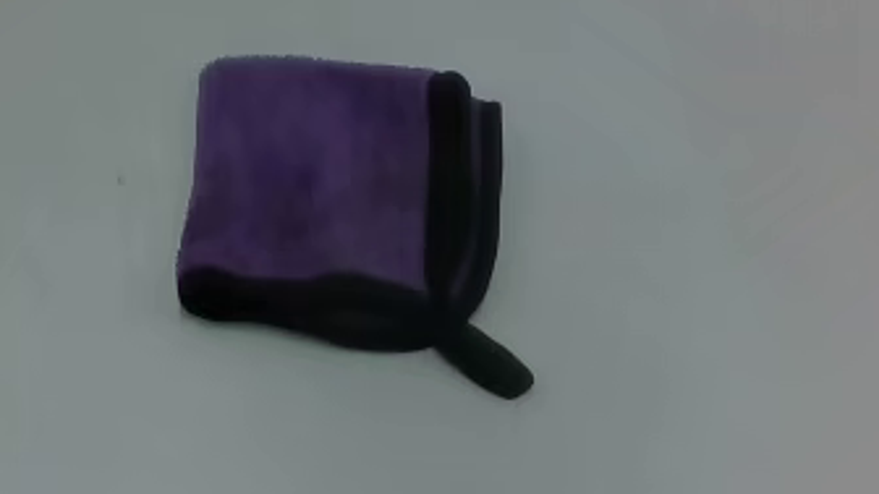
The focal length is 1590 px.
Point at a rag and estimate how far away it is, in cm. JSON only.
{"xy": [330, 197], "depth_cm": 56.8}
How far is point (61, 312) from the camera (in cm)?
56.3
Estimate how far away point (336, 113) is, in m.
0.585
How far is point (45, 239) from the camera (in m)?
0.579
